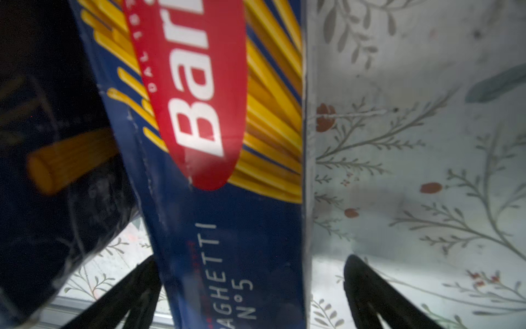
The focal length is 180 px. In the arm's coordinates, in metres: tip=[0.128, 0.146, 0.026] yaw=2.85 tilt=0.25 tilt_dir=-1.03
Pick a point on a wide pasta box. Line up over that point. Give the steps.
Wide pasta box: pixel (198, 65)
Spot straight below the gripper: (251, 265)
Error right in the picture ~ -0.012 m
Error up in the picture ~ 0.085 m
Picture right, in the arm's axes = (cos(yaw), sin(yaw)) = (cos(2.85), sin(2.85)) = (-0.958, 0.287)
Picture up, in the arm's axes = (-sin(yaw), cos(yaw)) = (-0.287, -0.958)
Move = error right * picture right + error up * picture up = -0.012 * (-0.958, 0.287) + 0.085 * (-0.287, -0.958) = (-0.013, -0.085) m
New position = tip + move = (0.128, 0.146) + (-0.013, -0.085) = (0.115, 0.061) m
Distance to move = sqrt((-0.013)**2 + (-0.085)**2) = 0.086 m
Lined up to begin with (within 0.02 m)? 0.086 >= 0.02, so no
